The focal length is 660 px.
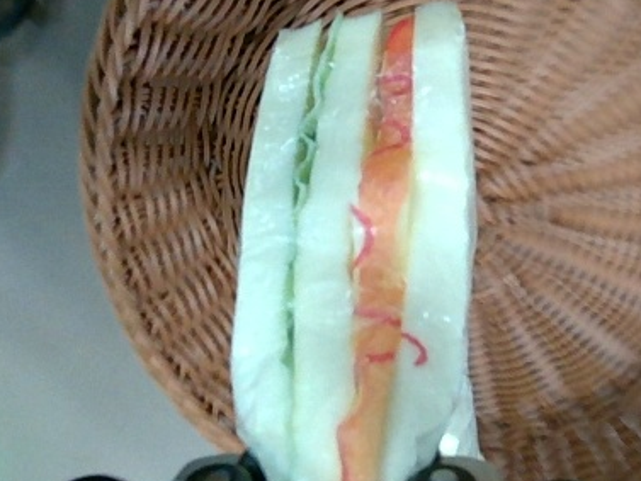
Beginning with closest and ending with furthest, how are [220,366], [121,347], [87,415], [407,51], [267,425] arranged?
1. [267,425]
2. [407,51]
3. [220,366]
4. [121,347]
5. [87,415]

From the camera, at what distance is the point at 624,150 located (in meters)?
0.245

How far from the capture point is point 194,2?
0.257 meters

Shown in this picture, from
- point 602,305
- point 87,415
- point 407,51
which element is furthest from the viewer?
point 87,415

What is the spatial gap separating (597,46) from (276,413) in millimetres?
190

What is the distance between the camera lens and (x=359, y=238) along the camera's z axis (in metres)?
0.133

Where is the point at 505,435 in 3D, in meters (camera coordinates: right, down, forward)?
(0.087, 0.092, 0.304)

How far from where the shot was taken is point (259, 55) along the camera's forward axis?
0.284 metres

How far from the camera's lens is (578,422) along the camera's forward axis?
289mm

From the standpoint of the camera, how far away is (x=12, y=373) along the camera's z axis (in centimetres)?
42.0

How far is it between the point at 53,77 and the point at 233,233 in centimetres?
11.7

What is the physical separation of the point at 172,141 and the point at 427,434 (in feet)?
0.685

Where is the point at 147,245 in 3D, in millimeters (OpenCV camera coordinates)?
(-75, 2, 301)

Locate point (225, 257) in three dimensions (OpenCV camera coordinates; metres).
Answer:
(-0.044, 0.008, 0.323)

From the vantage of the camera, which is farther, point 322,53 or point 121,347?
point 121,347

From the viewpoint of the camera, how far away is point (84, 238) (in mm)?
365

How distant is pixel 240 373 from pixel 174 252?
0.185 metres

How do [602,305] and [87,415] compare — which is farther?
[87,415]

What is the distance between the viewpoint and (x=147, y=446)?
407 millimetres

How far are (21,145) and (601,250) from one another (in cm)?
28.8

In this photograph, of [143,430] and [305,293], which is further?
[143,430]

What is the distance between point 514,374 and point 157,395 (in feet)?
0.665

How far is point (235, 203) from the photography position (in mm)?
313
